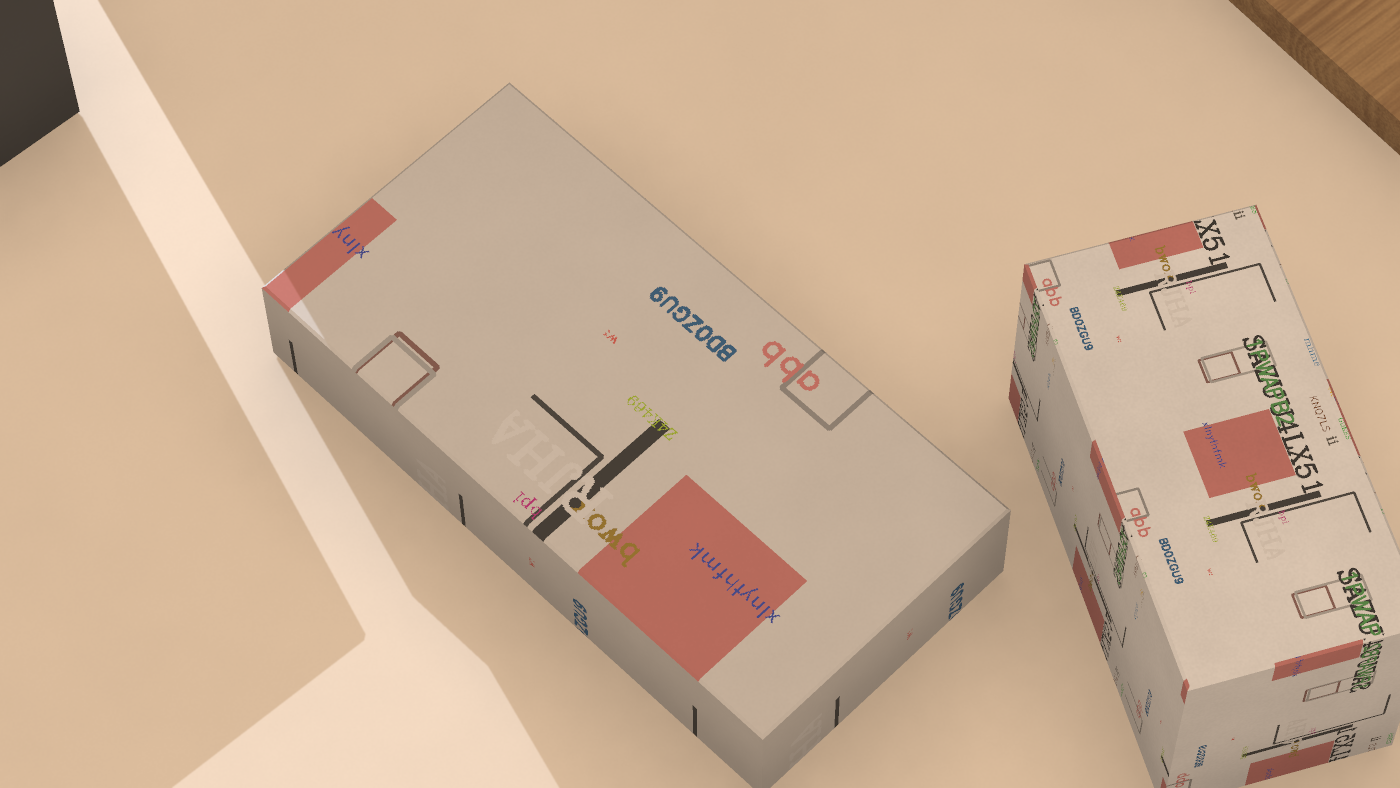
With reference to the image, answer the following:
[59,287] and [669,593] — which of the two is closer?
[669,593]

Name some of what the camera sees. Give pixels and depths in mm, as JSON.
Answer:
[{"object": "box", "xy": [637, 434], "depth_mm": 1133}]

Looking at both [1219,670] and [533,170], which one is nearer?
[1219,670]

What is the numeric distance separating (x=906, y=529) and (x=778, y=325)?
68mm

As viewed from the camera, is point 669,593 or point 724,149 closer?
point 669,593

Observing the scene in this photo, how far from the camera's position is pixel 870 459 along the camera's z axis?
112.9 cm

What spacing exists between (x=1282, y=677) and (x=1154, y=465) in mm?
62

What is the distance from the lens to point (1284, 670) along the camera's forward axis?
106.4cm

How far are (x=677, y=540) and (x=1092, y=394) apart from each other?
0.370 feet

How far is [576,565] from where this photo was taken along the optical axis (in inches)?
43.89

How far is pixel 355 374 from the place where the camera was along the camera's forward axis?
114.4 centimetres

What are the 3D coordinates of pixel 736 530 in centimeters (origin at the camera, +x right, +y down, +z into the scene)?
(0.9, 3.5, 111.9)

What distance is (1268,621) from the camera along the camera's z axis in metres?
1.066

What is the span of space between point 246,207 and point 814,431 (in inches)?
7.22

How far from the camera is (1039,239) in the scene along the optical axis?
1203mm

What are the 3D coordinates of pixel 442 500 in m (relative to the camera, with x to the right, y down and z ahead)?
(-0.068, 0.028, 1.160)

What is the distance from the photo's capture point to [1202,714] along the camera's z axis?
1.073 meters

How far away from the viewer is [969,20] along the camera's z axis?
4.063 ft
